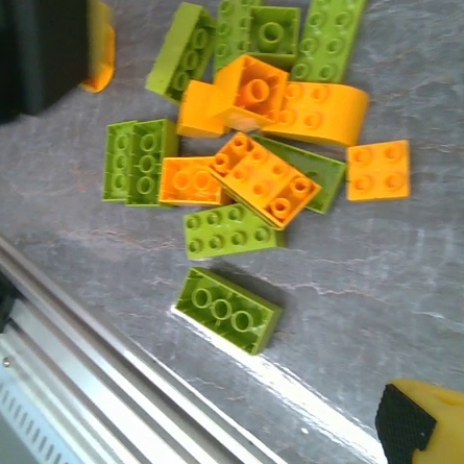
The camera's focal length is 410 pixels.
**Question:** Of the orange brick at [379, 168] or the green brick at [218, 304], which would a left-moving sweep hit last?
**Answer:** the green brick

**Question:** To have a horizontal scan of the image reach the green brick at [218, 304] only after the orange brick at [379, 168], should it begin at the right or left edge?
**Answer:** right

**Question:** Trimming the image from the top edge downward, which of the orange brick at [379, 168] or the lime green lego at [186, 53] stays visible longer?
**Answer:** the orange brick

